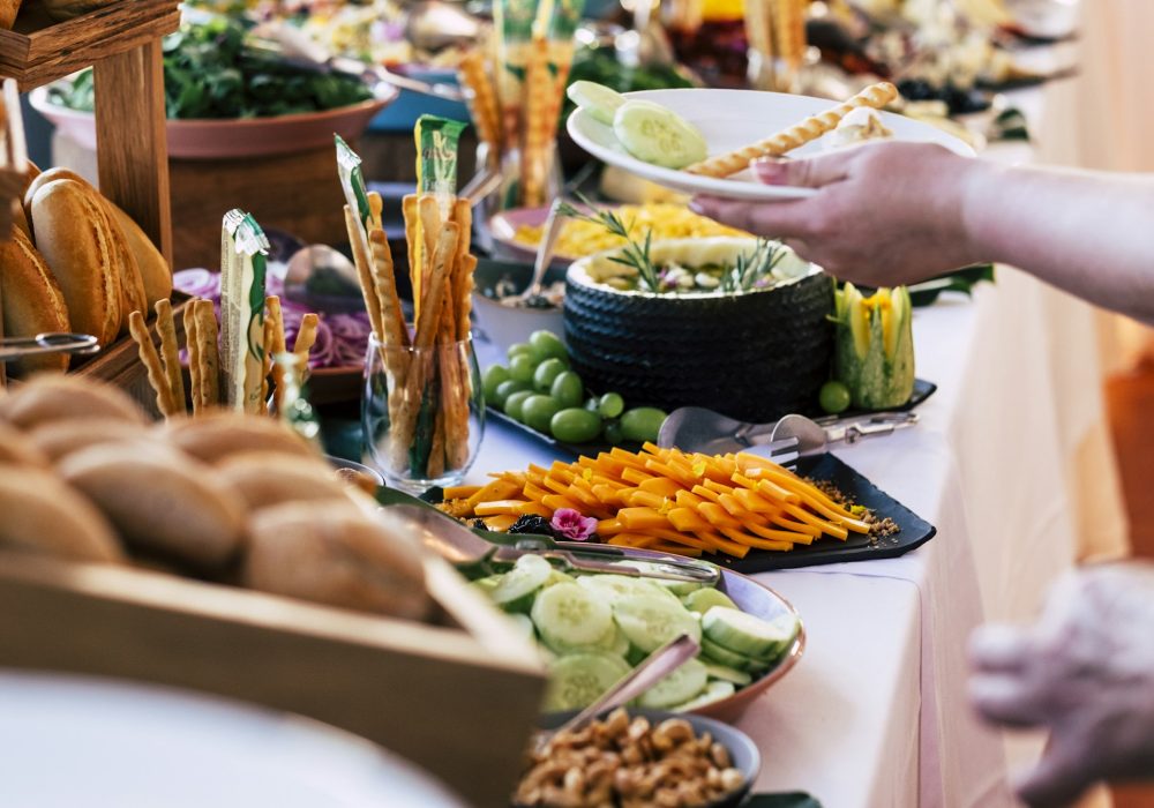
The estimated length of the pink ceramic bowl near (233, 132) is 0.9 ft.
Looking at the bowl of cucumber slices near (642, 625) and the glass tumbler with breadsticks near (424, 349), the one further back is the glass tumbler with breadsticks.
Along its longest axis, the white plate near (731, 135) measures 0.8 ft.
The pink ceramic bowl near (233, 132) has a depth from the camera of 5.5 ft.
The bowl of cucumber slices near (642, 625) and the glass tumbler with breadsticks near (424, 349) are 0.9 ft apart.
